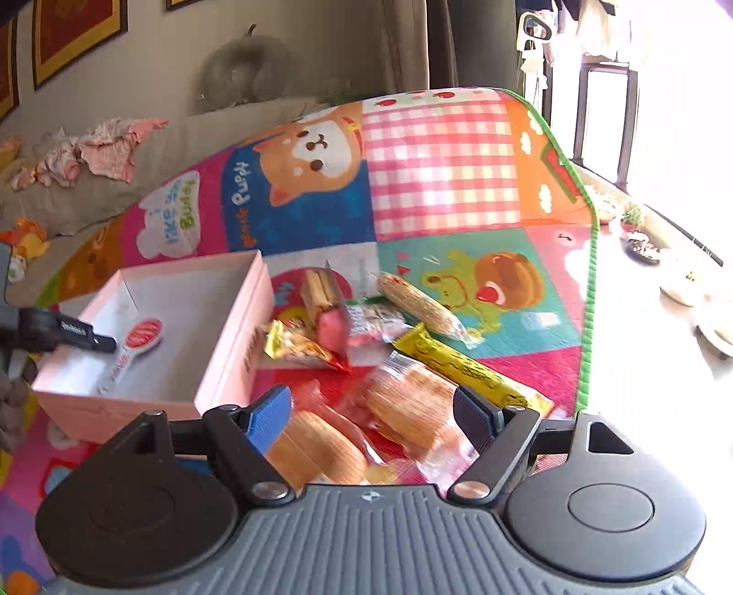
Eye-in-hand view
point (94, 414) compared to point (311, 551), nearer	Point (311, 551)
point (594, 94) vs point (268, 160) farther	Point (594, 94)
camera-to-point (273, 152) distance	41 cm
